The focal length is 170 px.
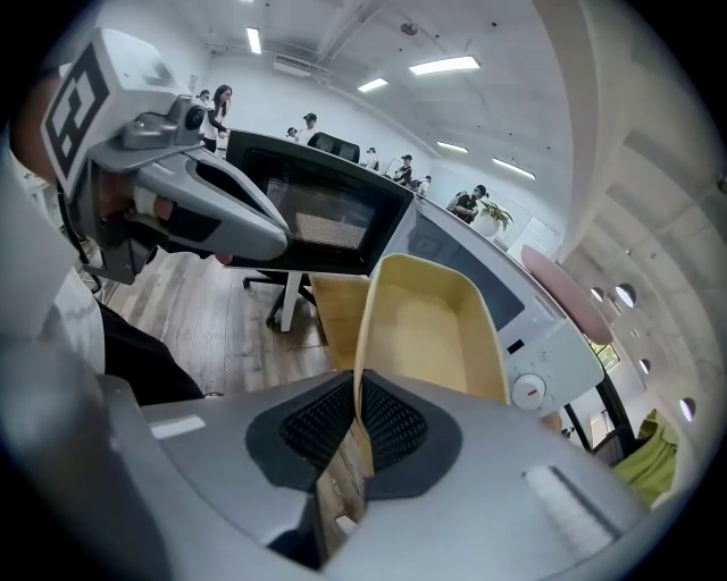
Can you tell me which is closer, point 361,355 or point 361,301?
point 361,355

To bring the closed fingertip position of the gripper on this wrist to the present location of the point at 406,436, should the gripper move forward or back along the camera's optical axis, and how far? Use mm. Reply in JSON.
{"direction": "back", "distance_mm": 45}

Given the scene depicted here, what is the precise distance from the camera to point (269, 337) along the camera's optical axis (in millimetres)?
999

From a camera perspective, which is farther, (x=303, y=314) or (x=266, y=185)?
(x=303, y=314)

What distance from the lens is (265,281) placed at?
3.968 ft

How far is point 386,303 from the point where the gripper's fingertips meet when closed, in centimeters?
8.3

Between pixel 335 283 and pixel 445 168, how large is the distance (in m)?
6.295

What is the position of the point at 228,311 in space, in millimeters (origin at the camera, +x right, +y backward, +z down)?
(-889, -996, 152)

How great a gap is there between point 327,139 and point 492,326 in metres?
1.347

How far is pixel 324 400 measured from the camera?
74 millimetres

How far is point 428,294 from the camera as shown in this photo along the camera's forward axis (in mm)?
191

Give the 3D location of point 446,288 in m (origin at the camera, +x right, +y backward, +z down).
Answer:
(0.097, -0.184, 0.000)

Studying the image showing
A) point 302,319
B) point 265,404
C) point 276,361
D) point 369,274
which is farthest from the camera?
point 302,319

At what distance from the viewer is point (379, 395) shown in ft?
0.280

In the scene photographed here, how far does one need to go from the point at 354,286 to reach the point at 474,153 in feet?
19.781

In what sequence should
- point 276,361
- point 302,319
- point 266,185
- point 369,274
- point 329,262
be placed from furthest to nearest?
point 302,319 → point 276,361 → point 369,274 → point 329,262 → point 266,185

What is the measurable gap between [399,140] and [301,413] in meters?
6.353

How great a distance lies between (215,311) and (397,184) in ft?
4.169

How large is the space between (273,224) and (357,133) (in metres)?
5.896

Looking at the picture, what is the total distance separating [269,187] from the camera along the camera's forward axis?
0.236 m

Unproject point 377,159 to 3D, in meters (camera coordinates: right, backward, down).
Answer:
(0.509, -4.533, -3.947)

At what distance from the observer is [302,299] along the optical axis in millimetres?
1323

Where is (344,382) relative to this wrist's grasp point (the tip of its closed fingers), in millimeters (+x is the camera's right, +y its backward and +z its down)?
(-2, 14, 2)

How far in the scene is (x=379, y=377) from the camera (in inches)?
3.83

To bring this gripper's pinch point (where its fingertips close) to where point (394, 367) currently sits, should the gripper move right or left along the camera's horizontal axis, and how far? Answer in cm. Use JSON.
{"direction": "right", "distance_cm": 3.6}

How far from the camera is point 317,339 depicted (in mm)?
1130

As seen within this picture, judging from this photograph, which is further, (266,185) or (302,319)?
(302,319)
